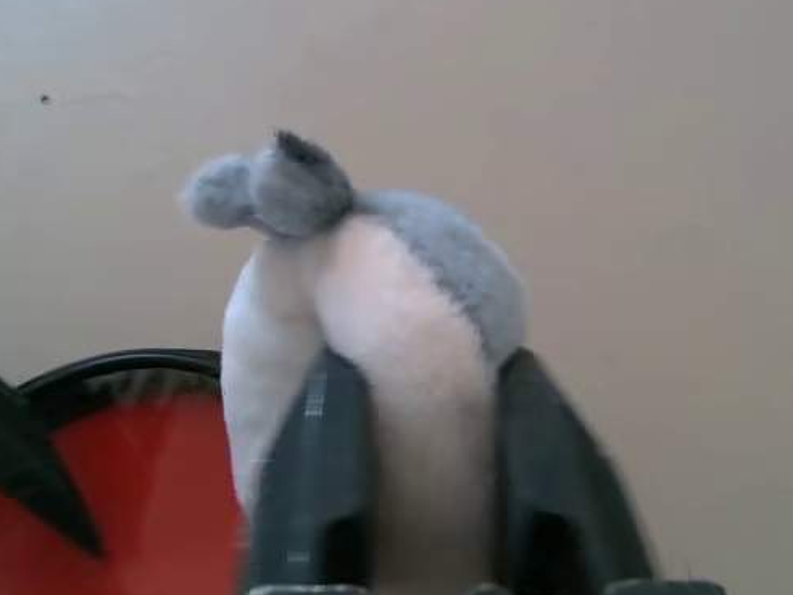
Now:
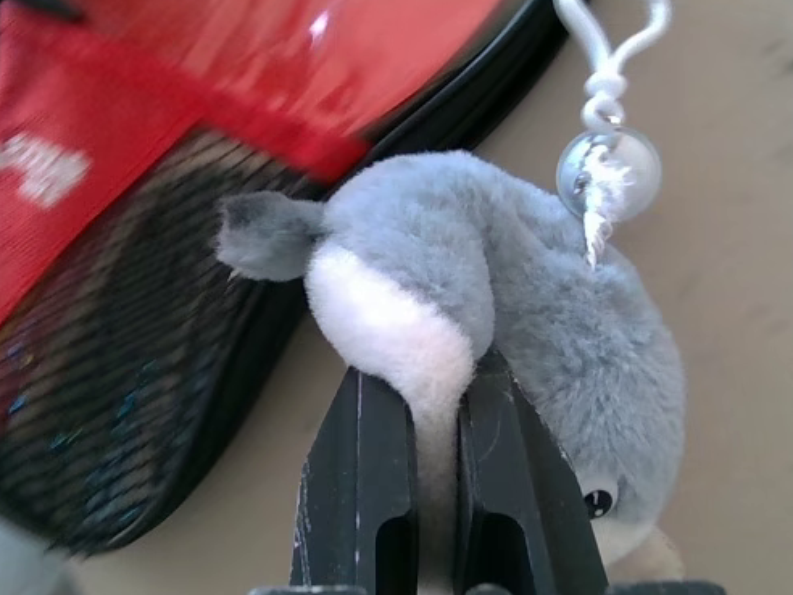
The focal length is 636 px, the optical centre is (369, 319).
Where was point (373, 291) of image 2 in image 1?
moved
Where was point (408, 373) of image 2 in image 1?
moved
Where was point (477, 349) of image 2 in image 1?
moved
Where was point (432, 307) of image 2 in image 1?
moved
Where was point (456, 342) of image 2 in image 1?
moved
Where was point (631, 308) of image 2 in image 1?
moved
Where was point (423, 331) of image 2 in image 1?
moved
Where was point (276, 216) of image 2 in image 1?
moved
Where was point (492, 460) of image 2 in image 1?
on the gripper
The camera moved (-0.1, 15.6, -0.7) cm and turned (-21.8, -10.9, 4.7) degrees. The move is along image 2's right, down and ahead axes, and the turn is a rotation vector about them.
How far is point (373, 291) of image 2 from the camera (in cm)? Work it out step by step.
Same point in image 1: it moved, so can't triangulate
Estimated depth ≈ 9.8 cm
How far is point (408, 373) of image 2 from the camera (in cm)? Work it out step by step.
Same point in image 1: it moved, so can't triangulate
Estimated depth ≈ 9.6 cm
